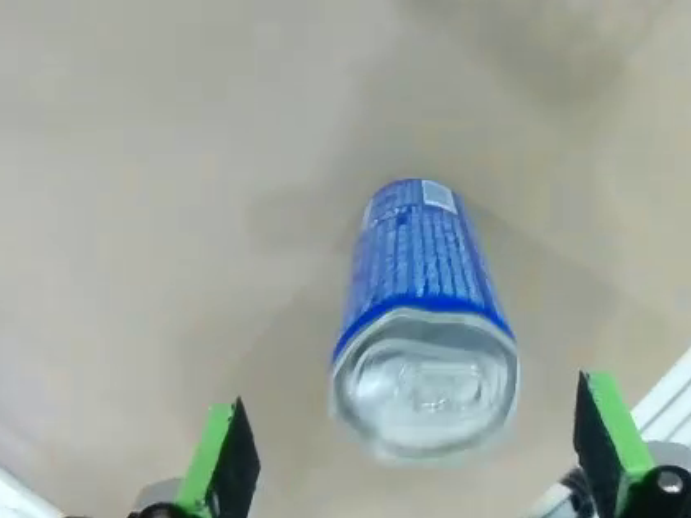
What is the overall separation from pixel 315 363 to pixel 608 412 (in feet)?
0.659

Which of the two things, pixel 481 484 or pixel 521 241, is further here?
pixel 481 484

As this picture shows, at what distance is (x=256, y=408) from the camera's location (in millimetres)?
316

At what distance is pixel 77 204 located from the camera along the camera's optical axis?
0.921ft

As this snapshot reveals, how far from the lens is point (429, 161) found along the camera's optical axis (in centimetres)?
26.0

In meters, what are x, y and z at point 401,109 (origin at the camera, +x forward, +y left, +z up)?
(0.252, -0.024, 0.066)

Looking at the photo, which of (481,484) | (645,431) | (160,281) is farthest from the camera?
(645,431)

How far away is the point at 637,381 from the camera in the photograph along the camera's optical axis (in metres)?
0.293

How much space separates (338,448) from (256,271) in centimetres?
11.3

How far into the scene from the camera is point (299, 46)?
246mm

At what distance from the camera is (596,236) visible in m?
0.267

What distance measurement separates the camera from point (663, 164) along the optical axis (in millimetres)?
251

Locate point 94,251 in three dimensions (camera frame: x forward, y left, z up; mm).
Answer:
(290, 130, 3)

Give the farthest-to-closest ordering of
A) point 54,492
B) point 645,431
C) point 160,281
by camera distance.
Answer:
point 645,431, point 54,492, point 160,281

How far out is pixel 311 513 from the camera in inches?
13.46

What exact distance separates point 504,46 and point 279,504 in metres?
0.284

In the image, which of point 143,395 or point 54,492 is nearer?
point 143,395

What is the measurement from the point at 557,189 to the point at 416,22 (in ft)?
0.327

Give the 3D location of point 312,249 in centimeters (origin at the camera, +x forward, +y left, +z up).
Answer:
(28.0, 1.6, 0.4)

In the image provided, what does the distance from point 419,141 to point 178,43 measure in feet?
0.387

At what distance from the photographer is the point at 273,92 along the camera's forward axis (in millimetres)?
254

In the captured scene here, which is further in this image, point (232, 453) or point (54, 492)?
point (54, 492)

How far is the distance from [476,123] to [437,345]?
0.139 metres
